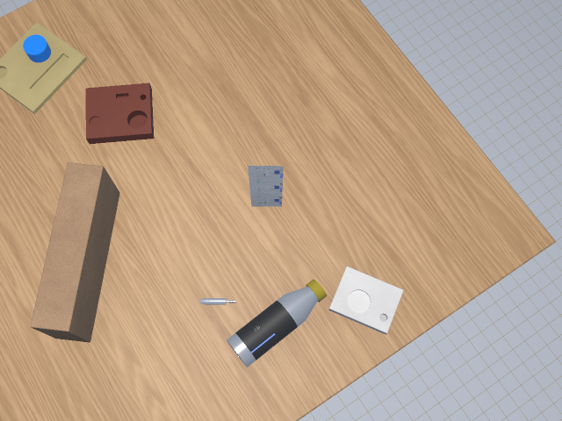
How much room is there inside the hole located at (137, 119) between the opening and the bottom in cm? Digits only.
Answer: 1.6
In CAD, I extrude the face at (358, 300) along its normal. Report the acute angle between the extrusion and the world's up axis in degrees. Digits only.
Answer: 0
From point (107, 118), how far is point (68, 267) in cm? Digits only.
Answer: 26.7
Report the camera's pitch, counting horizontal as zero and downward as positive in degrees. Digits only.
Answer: 72
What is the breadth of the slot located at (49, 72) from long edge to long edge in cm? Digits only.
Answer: 1.3
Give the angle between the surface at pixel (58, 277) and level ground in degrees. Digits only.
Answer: 0
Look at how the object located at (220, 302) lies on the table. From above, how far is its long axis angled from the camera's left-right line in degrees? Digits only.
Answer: 0
